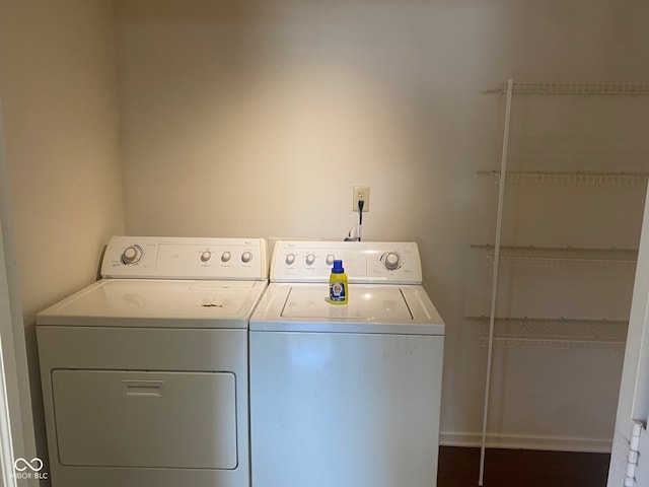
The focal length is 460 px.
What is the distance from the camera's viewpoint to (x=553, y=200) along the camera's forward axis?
6.78 ft

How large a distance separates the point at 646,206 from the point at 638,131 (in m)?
1.65

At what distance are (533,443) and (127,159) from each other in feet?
7.83

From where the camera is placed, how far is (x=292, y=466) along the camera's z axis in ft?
4.91

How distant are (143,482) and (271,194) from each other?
1.24 metres

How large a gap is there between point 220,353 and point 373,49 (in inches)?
56.3

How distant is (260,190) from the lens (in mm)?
2129

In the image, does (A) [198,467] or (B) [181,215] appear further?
(B) [181,215]

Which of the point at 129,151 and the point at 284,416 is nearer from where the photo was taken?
the point at 284,416

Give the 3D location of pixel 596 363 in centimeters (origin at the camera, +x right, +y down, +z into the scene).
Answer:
(131, 58, 219)

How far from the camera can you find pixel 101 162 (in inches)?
76.4

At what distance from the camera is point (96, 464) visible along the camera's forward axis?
1.50 meters

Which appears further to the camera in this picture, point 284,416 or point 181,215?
point 181,215

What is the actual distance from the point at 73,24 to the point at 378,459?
191 centimetres

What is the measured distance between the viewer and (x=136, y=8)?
2.00 m

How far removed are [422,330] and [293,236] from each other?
92 centimetres

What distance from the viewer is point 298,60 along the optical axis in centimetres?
202

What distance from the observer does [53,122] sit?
5.26ft

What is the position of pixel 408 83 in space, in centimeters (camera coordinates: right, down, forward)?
(37, -71, 203)

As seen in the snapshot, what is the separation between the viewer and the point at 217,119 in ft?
6.80

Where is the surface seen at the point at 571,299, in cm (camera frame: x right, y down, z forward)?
(115, 26, 213)
